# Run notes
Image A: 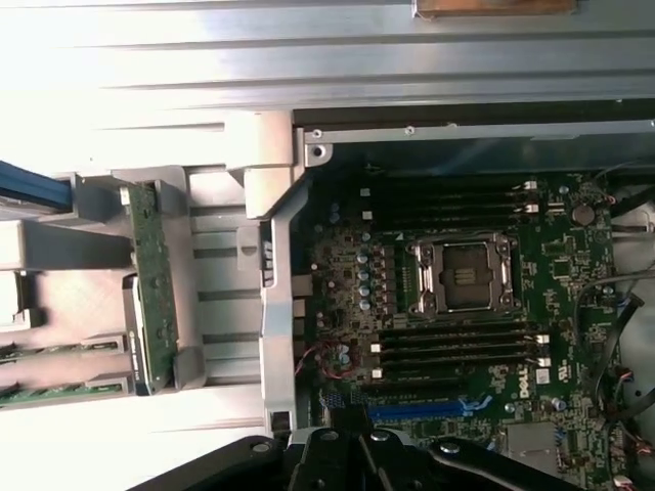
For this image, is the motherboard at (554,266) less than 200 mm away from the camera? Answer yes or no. no
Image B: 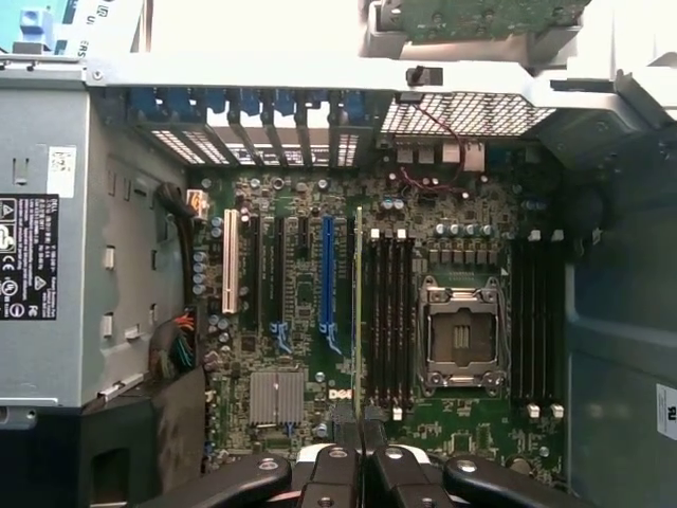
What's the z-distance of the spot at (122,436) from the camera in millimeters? It's about 223 mm away.
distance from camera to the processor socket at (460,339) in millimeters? Maybe 358 mm.
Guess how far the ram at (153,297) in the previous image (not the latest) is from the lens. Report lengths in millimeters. Approximately 310 mm.
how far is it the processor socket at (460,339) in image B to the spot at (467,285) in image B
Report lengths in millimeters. ~47 mm
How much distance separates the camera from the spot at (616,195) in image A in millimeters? Roughly 384 mm.
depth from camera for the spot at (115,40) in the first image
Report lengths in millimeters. The camera is 383 mm from the spot at (115,40) in the first image.
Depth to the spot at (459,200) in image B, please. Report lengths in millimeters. Roughly 364 mm from the viewpoint.
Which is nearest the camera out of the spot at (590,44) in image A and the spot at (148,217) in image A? The spot at (148,217) in image A is nearer.
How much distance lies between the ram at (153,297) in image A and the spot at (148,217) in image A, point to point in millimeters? Somewhere around 63 mm.
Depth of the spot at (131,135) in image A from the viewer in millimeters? 380 mm or so.
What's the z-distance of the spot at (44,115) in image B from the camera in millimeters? 212 mm, roughly.
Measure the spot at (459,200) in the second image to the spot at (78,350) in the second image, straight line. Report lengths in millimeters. Looks like 300 mm.
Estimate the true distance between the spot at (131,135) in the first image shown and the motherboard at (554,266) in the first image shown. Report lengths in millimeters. About 414 mm, straight-line.
